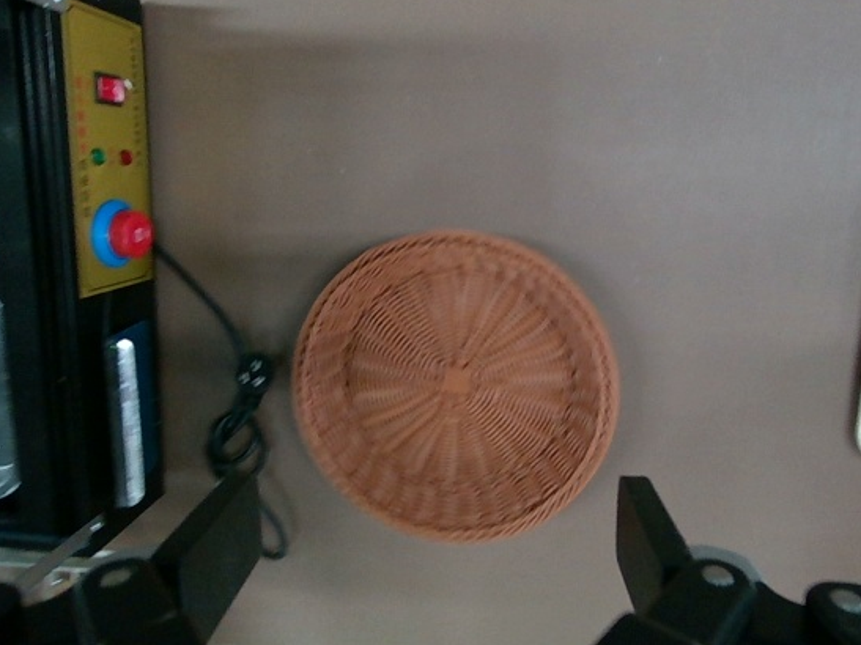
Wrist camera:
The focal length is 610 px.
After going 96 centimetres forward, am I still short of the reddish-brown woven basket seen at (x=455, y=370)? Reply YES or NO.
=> NO
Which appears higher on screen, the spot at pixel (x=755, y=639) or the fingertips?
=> the fingertips
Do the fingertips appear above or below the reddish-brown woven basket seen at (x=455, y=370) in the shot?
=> below
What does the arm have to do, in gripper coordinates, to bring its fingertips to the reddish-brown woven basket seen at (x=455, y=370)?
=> left 1.7 centimetres, then down 9.5 centimetres, then forward 40.9 centimetres
